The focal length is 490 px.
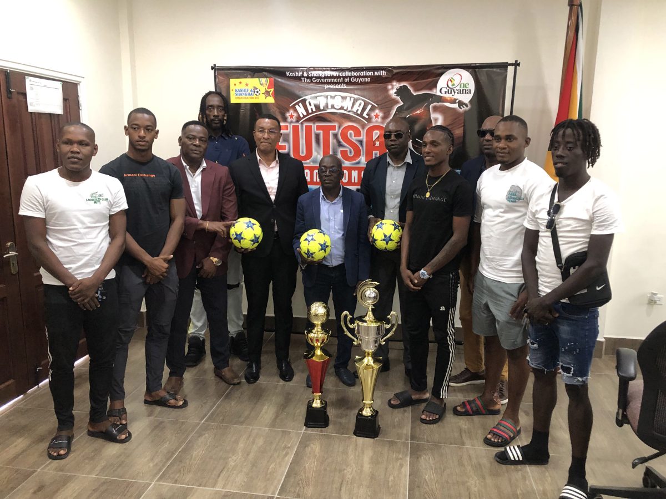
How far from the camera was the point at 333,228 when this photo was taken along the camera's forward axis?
3186 mm

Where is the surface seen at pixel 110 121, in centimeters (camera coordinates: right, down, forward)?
(-187, -108, 409)

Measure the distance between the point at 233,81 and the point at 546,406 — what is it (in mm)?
3277

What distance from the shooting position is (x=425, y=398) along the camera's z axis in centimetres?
320

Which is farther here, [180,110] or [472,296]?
[180,110]

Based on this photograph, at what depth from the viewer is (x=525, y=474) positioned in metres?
2.48

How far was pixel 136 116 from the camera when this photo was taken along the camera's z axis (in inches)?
107

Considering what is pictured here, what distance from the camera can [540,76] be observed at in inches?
155

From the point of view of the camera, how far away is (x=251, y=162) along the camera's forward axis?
3.31 metres

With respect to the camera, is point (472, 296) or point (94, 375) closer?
point (94, 375)

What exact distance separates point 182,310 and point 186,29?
2566mm

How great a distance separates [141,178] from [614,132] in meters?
3.43

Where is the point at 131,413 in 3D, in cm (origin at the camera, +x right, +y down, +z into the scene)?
(-126, 103, 305)

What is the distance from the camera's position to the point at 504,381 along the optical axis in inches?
131

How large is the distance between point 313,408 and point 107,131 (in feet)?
9.41

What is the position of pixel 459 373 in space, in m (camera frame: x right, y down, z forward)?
(0.93, 0.91, 3.57)

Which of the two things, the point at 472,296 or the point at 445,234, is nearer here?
the point at 445,234

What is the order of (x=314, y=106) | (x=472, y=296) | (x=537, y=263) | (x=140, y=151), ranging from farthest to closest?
(x=314, y=106) > (x=472, y=296) > (x=140, y=151) > (x=537, y=263)

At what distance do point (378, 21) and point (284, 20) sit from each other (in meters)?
0.79

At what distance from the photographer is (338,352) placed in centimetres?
351

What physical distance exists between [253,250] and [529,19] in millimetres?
2844

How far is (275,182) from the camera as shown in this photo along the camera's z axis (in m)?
3.34

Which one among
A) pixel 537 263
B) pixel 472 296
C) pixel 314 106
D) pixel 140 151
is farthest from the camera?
pixel 314 106
